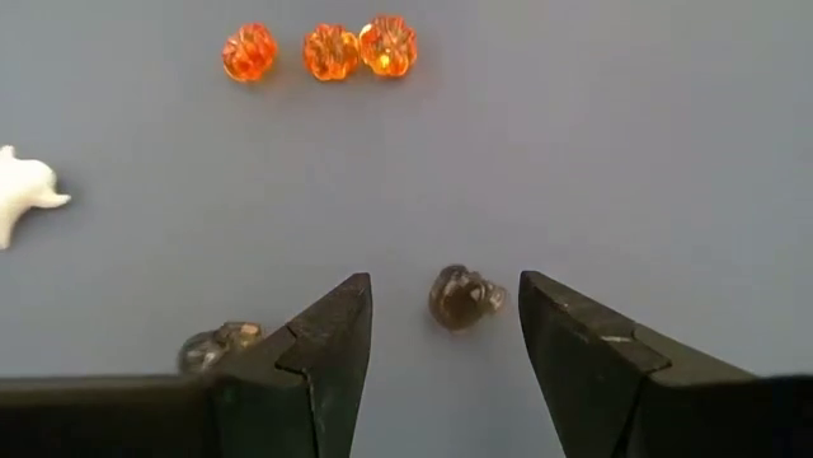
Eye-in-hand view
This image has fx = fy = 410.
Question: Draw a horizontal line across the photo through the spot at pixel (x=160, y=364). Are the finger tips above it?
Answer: yes

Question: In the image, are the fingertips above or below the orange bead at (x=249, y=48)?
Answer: below

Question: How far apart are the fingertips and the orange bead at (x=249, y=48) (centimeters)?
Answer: around 12.4 cm

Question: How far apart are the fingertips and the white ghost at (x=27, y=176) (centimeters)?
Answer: around 15.6 cm

